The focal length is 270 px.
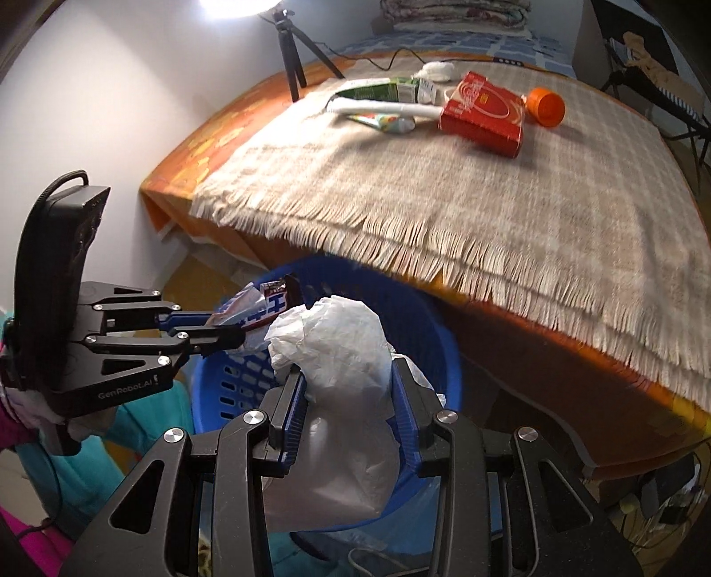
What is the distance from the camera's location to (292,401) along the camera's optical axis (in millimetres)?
89

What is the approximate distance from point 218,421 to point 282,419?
0.216 m

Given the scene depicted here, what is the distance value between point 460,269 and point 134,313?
222mm

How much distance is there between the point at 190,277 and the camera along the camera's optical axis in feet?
2.465

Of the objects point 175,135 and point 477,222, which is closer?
point 477,222

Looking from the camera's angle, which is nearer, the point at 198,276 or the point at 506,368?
the point at 506,368

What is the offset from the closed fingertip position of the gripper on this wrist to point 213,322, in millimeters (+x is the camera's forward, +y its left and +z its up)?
(45, 96, 18)

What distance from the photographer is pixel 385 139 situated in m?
0.248

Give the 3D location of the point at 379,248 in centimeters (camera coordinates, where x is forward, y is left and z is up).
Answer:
(18.9, -2.1, 3.2)

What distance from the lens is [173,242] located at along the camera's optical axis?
75.8cm

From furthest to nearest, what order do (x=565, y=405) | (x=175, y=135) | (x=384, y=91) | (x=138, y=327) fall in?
1. (x=175, y=135)
2. (x=384, y=91)
3. (x=565, y=405)
4. (x=138, y=327)

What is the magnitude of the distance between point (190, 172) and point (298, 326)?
477 millimetres

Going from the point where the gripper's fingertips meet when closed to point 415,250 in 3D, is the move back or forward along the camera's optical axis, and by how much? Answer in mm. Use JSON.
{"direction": "forward", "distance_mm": 52}

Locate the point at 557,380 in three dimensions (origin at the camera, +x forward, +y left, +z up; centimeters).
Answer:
(16.0, -16.2, -6.6)

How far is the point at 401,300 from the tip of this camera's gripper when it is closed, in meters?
0.118

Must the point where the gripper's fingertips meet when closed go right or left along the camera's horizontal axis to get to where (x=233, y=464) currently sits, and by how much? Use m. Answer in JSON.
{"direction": "left", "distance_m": 0.031}

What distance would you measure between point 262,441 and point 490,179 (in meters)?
0.231

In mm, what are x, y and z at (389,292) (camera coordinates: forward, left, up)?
(241, -35, 2)

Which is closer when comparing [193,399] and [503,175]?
[503,175]

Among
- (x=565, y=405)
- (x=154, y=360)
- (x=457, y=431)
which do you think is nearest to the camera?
(x=457, y=431)

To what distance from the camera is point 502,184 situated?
0.605 feet

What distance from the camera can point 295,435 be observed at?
0.081 metres

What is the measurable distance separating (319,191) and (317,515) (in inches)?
9.57

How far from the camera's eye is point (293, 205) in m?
0.239

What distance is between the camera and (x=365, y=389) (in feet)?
0.354

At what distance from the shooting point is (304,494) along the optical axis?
0.098 m

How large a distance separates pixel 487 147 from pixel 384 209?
125mm
